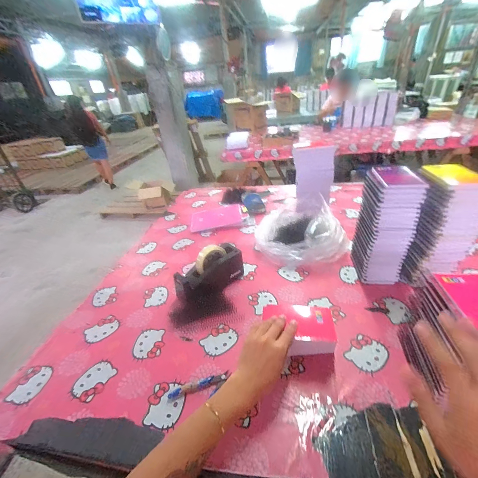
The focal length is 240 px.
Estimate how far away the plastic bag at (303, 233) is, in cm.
81.0
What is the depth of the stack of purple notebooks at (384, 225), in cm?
63.6
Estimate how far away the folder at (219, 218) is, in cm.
105.8
